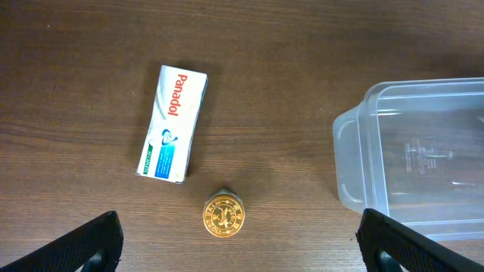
How far away from the fingertips is the gold-lidded jar?
1) 0.470 m 2) 0.141 m 3) 0.258 m 4) 0.078 m

2

My fingers vs the white Panadol box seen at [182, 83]: how far apart, left to right?
1) right: 0.065 m 2) left: 0.065 m

2

From the fingertips, how far forward (along the gripper axis) is the white Panadol box?
1) 0.131 m 2) 0.194 m

2

how much up/down does the arm need to go, in the end effector's frame, to face the white Panadol box straight on

up: 0.007 m

